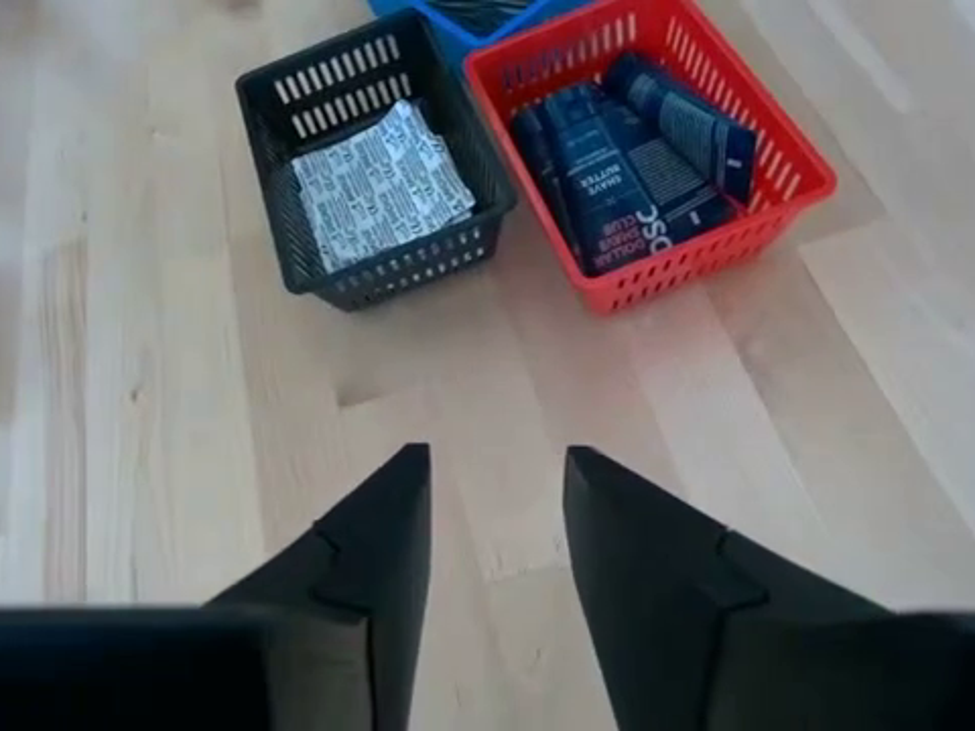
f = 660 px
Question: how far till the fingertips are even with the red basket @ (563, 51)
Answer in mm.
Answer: approx. 280 millimeters

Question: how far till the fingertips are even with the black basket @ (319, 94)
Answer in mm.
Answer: approx. 316 millimeters

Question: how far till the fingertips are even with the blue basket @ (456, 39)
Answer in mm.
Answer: approx. 286 millimeters

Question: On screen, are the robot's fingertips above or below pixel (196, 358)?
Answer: below

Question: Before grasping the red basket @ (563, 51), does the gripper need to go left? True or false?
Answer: false

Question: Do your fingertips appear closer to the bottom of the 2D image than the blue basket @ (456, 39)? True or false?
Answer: true

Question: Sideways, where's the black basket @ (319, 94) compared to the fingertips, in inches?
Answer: 3.2 inches left

